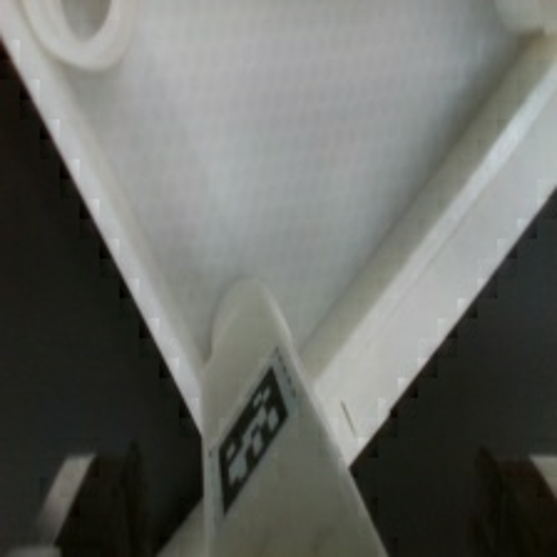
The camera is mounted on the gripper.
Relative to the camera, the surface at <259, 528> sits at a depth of 0.08 m.
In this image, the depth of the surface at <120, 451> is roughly 0.18 m.
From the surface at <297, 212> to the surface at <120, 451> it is 0.10 m.
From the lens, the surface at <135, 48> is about 0.16 m away.
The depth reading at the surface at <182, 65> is 0.16 m.
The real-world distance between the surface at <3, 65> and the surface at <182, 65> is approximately 0.07 m.
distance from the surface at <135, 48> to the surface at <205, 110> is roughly 0.03 m
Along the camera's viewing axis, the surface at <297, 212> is 0.18 m out.
